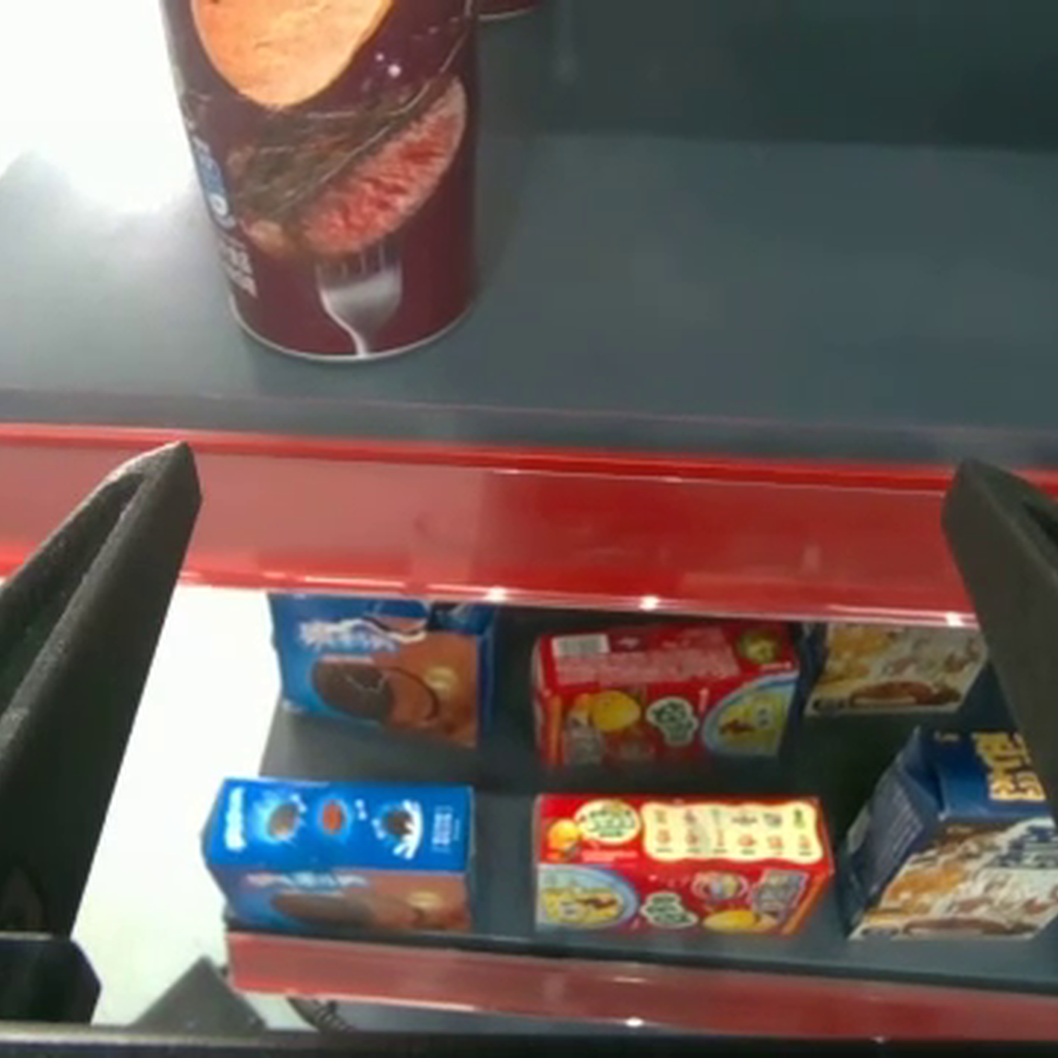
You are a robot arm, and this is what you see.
Q: Need the orange box located at (665, 865)'s length.
A: Along its longest axis, the orange box located at (665, 865) measures 5.8 inches.
Q: Could you estimate how far the red shelf-edge strip located at (615, 530) is from the camera?
A: In this image, the depth of the red shelf-edge strip located at (615, 530) is roughly 8.9 inches.
Q: From the camera's point of view, is the grey shelf board located at (894, 230) or the orange box located at (665, 865) farther away?
A: From the camera's viewpoint, the farther of the orange box located at (665, 865) and the grey shelf board located at (894, 230) is the orange box.
